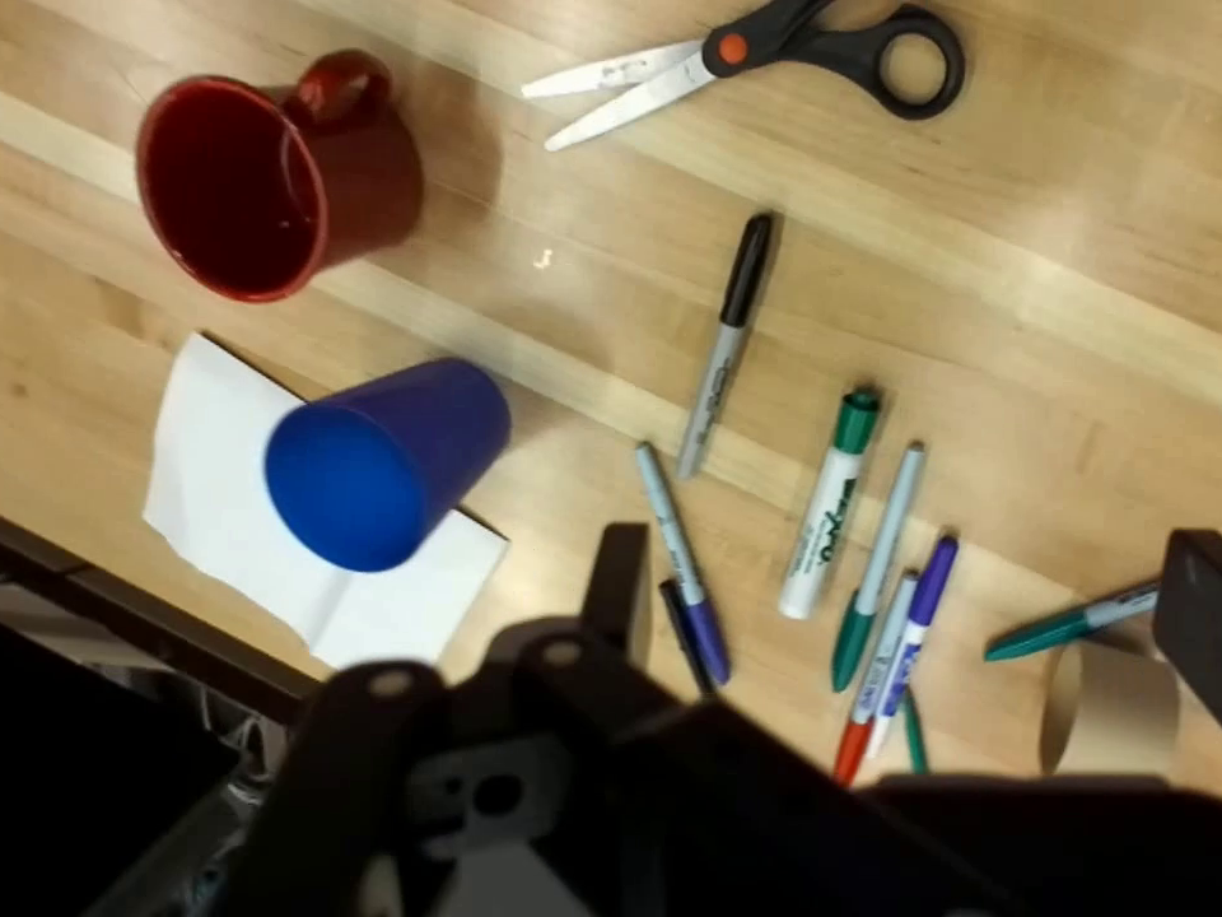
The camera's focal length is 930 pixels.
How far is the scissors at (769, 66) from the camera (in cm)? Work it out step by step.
True size ≈ 18.8 cm
Edge pixels: (521, 87), (963, 50)
Apparent size = sqrt((963 - 521)^2 + (87 - 50)^2) = 444 px
Distance = focal length * true size / apparent size = 930 * 18.8 / 444 = 39.4 cm
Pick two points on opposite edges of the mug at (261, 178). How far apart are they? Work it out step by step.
True size ≈ 11.3 cm
Edge pixels: (149, 219), (404, 128)
Apparent size = sqrt((404 - 149)^2 + (219 - 128)^2) = 271 px
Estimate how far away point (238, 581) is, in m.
0.57
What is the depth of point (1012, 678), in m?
0.46
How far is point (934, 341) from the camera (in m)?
0.41
